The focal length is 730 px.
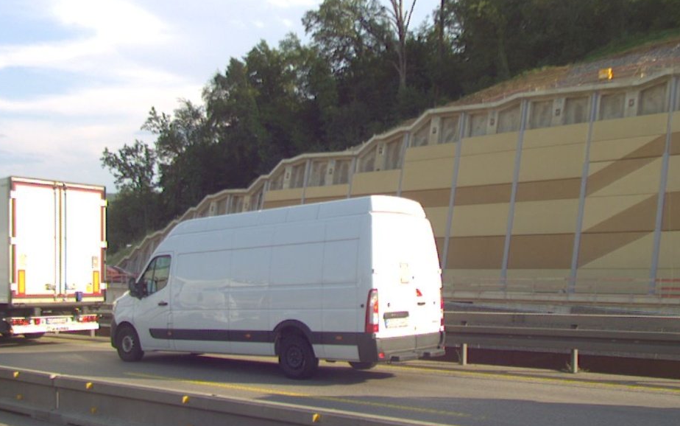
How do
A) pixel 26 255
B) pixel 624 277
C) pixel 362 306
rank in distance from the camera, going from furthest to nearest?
pixel 624 277 > pixel 26 255 > pixel 362 306

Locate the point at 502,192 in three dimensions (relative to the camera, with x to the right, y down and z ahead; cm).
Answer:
(1177, -137, 5522)

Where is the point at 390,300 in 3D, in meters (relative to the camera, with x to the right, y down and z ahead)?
(0.72, 1.23, 10.64)

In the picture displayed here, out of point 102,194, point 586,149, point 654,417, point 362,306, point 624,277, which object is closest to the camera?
point 654,417

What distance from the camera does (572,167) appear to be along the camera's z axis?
5261 centimetres

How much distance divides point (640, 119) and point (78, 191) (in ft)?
138

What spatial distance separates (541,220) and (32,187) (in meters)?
41.8

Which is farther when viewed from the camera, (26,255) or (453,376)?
(26,255)

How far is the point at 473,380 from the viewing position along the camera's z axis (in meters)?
11.3

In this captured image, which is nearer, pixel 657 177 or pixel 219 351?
pixel 219 351

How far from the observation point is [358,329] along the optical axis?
34.4ft

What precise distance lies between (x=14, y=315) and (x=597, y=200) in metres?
42.5

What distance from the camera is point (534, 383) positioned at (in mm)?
10869

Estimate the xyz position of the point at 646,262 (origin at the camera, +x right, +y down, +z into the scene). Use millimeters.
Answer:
(19435, 3145, 48295)

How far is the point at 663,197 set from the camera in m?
48.7

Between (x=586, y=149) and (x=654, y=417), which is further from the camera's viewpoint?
(x=586, y=149)

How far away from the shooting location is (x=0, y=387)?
8521mm

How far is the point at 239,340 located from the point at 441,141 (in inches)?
1963

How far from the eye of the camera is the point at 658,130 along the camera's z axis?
49810 mm

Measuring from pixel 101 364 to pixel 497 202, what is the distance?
44.6 meters

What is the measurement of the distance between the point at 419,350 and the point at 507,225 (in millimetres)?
44629

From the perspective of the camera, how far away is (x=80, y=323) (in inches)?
699

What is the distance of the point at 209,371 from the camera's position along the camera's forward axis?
12544 millimetres
